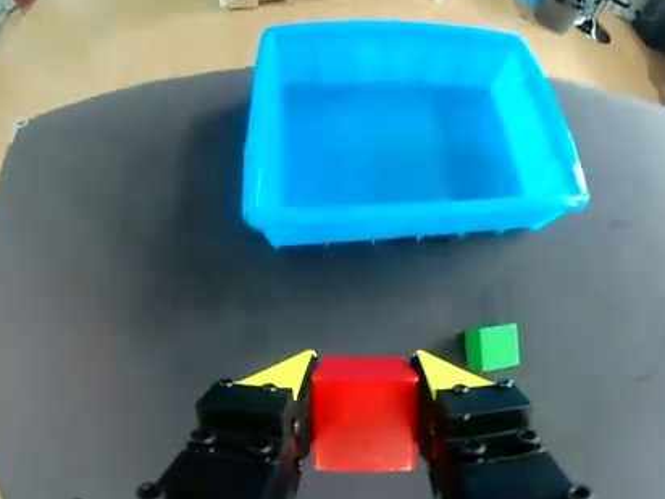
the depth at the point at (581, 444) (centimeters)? Approximately 19.9cm
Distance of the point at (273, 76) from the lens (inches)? Approximately 9.2in
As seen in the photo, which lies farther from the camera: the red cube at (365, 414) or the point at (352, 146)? The point at (352, 146)
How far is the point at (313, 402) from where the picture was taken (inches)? Approximately 3.5in
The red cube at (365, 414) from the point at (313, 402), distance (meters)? Approximately 0.015m
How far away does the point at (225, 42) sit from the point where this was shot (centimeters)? Approximately 125.1cm
